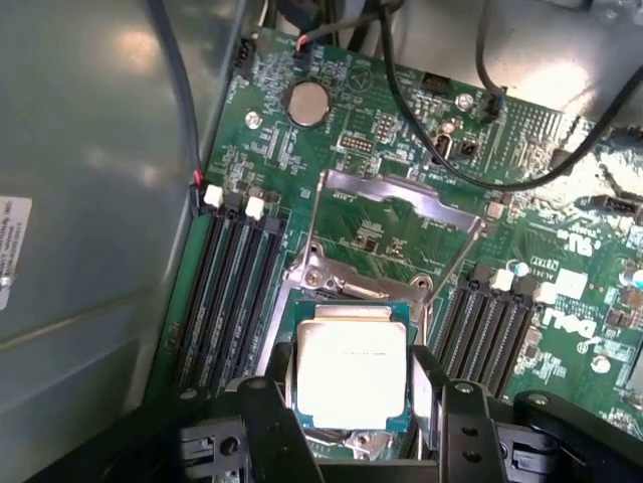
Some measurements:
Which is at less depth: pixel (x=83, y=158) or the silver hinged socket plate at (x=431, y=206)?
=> pixel (x=83, y=158)
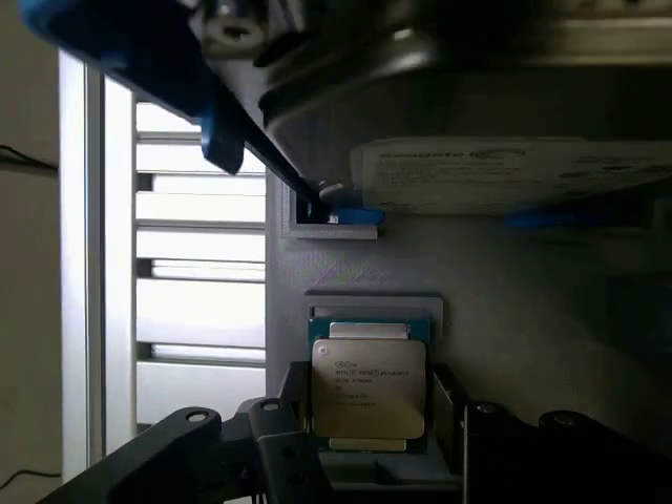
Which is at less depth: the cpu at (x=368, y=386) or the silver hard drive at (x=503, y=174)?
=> silver hard drive
